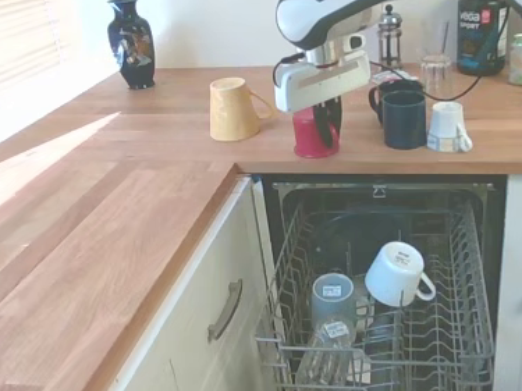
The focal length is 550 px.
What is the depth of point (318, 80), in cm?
99.0
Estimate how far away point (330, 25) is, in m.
0.792
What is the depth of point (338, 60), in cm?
100.5
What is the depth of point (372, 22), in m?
0.892
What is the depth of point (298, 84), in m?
0.965
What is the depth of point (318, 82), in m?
0.988
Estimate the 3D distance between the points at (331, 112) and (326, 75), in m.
0.075
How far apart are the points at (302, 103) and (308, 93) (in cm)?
2.0
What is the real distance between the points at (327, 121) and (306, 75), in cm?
10.7
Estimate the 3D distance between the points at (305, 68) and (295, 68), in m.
0.020
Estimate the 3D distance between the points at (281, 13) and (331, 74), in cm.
20.8
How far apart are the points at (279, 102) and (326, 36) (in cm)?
18.9
